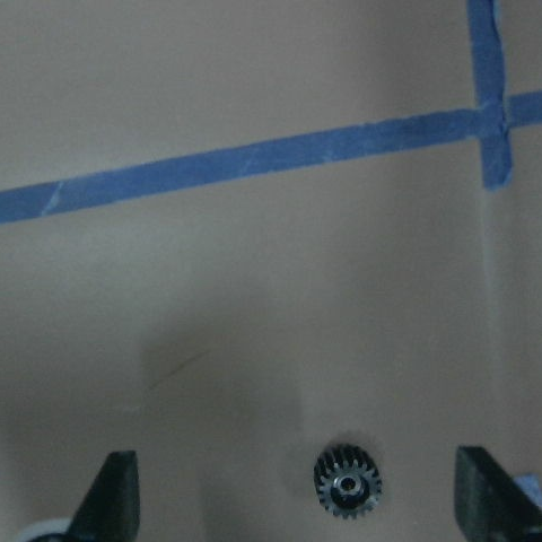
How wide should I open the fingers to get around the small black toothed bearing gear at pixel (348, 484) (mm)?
About 22 millimetres, judging by the image.

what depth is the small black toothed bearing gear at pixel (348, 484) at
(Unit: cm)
It's roughly 18.1 centimetres from the lens.

